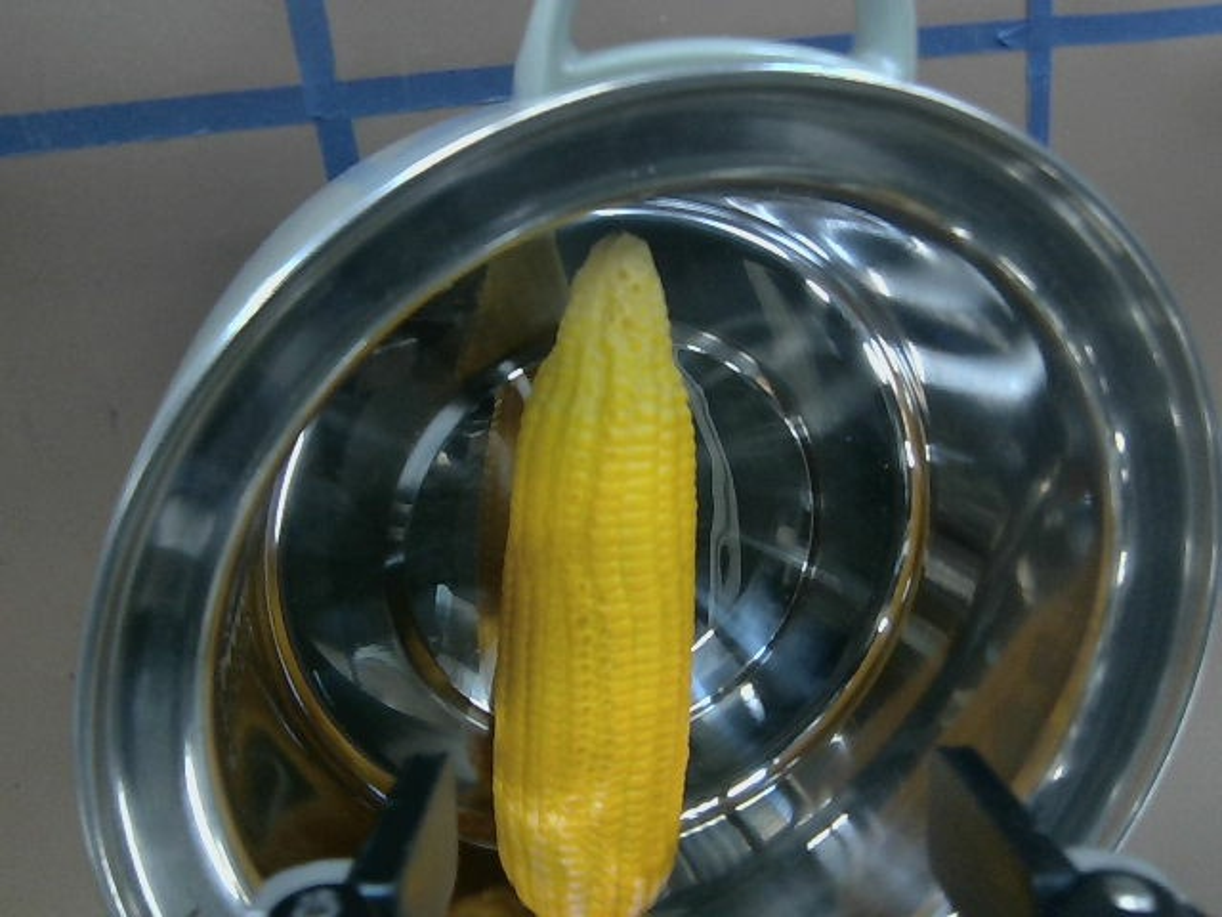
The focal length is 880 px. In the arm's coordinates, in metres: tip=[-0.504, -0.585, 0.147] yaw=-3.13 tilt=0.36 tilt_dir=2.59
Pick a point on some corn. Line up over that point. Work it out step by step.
Corn: pixel (592, 686)
Spot straight below the gripper: (592, 631)
Gap right in the image ≈ 0.001 m
Gap up in the image ≈ -0.015 m
Image right, in the arm's axes = (cos(yaw), sin(yaw)) = (cos(-3.13), sin(-3.13)) = (-1.000, -0.012)
Image up, in the arm's axes = (-sin(yaw), cos(yaw)) = (0.012, -1.000)
Move = gap right × image right + gap up × image up = 0.001 × (-1.000, -0.012) + (-0.015) × (0.012, -1.000) = (-0.001, 0.015) m
New position = tip + move = (-0.504, -0.585) + (-0.001, 0.015) = (-0.505, -0.570) m
Distance to move = √((-0.001)² + 0.015²) = 0.015 m
Lined up already (within 0.02 m)? 0.015 < 0.02, so yes
